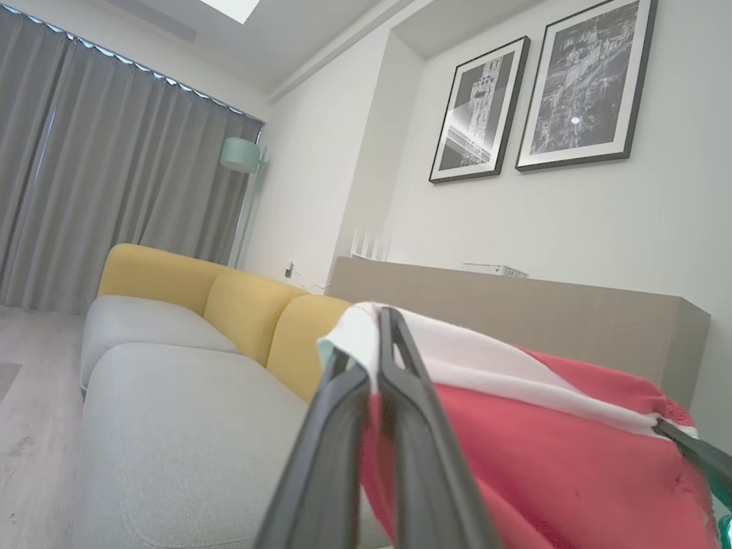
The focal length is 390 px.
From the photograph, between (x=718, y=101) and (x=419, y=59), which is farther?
(x=419, y=59)

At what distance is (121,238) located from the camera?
3198 millimetres

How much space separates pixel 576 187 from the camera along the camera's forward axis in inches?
54.59

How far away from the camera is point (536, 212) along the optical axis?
58.74 inches

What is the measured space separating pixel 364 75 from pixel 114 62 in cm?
220.1

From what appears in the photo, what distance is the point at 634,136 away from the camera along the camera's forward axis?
1267mm

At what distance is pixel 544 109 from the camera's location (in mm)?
1546

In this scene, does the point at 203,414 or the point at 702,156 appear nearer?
the point at 203,414

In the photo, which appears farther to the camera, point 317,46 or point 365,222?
point 317,46

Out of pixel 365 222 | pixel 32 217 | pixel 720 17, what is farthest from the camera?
pixel 32 217

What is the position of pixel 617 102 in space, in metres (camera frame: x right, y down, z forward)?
(0.864, -0.593, 1.314)

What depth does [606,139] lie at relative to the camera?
51.67 inches

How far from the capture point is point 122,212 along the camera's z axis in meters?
3.20

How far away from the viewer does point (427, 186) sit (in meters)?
2.06

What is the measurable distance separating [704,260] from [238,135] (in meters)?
3.66

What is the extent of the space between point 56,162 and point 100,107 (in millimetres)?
551

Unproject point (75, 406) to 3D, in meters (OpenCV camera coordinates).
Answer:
(-1.171, 0.533, 1.527)

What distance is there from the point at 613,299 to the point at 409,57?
193.4 centimetres

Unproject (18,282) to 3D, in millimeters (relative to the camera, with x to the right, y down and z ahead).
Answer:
(-2578, 57, 2825)

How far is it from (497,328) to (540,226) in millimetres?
530

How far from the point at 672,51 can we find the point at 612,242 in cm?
66.1

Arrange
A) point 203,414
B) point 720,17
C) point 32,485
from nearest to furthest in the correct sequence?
point 203,414 < point 32,485 < point 720,17

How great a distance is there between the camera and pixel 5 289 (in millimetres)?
2781
